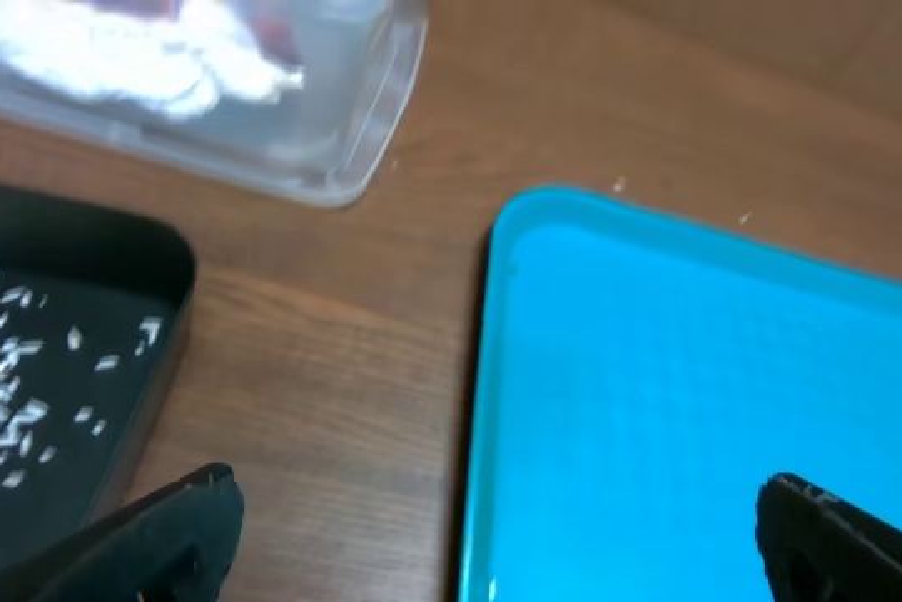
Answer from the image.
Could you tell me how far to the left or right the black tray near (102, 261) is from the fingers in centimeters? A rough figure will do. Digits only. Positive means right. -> -15
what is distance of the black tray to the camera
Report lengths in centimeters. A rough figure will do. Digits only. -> 20
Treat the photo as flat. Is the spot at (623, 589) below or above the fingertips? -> below
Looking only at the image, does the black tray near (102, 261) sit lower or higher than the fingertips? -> higher
